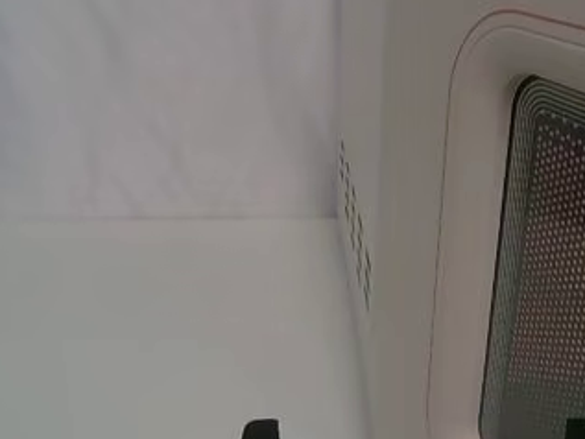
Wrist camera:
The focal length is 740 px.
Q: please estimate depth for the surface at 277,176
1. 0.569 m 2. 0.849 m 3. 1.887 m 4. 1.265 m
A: 1.
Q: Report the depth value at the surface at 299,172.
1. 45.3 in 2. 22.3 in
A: 2.
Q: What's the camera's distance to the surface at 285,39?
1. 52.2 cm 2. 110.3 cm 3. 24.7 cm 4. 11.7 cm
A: 1.
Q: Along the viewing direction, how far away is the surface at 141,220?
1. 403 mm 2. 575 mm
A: 2.
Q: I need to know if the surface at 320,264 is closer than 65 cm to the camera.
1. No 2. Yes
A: 2.
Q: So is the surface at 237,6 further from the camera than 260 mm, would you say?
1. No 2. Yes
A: 2.
